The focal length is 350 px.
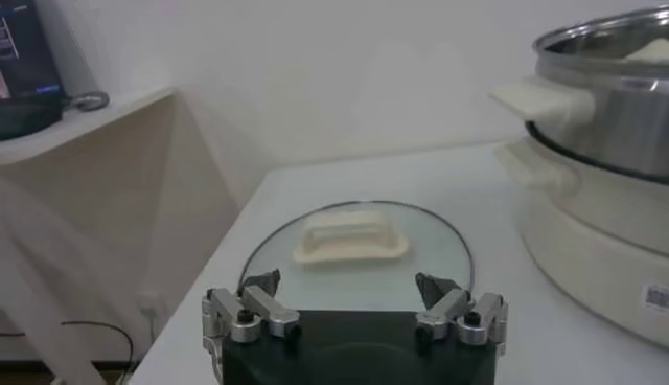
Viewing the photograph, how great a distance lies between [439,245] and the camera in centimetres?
42.8

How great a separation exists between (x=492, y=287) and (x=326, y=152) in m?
0.45

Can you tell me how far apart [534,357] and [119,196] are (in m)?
0.93

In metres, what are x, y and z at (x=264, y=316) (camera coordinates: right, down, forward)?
(-0.033, 0.056, 0.157)

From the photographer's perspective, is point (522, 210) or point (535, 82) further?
point (522, 210)

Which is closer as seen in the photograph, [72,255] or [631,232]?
[631,232]

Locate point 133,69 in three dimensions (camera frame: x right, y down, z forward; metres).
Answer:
(-0.419, -0.256, 0.703)

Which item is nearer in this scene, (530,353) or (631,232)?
(631,232)

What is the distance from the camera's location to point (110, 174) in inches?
33.04

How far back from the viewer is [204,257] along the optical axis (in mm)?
927

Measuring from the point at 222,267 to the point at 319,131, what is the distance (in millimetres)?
348

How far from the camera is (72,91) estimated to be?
743 mm

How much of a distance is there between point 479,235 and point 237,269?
31.8 centimetres

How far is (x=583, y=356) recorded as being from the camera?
279 mm

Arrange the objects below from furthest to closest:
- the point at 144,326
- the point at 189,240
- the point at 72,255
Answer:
the point at 144,326 → the point at 72,255 → the point at 189,240

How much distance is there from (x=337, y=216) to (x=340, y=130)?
33.6 cm

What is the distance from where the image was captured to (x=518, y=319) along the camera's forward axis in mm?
319

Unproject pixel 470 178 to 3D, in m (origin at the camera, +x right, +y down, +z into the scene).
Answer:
(0.216, -0.025, 0.551)

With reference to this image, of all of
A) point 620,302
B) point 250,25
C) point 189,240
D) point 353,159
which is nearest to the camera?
point 620,302

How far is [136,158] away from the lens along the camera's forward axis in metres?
0.81

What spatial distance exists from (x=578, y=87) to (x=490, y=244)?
21.9 centimetres

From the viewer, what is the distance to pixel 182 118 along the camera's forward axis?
739 millimetres

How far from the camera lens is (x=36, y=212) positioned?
0.94 metres
